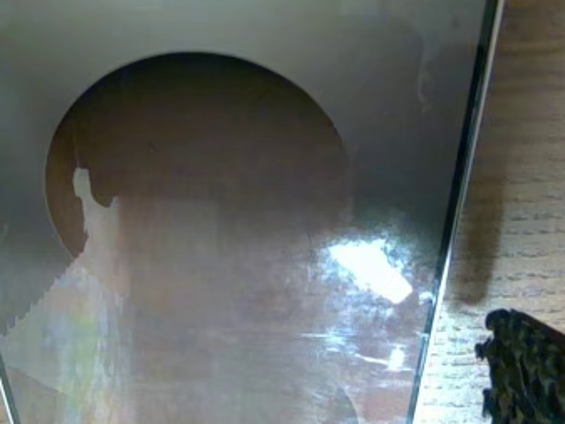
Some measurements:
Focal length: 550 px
Depth estimate for the phone near (x=198, y=14), please. Report lengths in metres.

About 0.074 m

quick one: wrist camera frame, up or down for the fingers to point at the phone near (x=198, y=14)

Up

